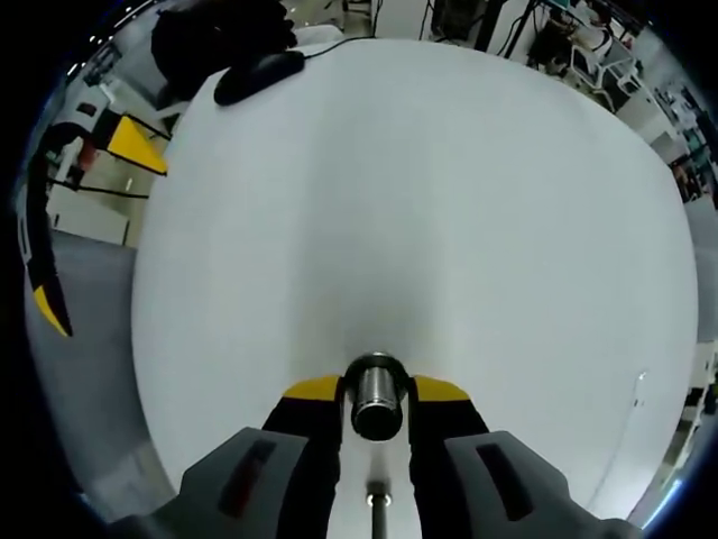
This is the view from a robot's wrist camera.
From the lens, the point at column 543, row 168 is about 155 millimeters away.
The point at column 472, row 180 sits 154 millimeters from the camera.
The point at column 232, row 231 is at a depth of 155 millimeters.
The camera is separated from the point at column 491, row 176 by 154 millimeters.
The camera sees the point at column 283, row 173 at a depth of 160 millimeters.
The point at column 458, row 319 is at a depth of 140 millimeters.
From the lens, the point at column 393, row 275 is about 146 millimeters away.
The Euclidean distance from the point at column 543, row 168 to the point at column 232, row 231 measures 266 millimeters.
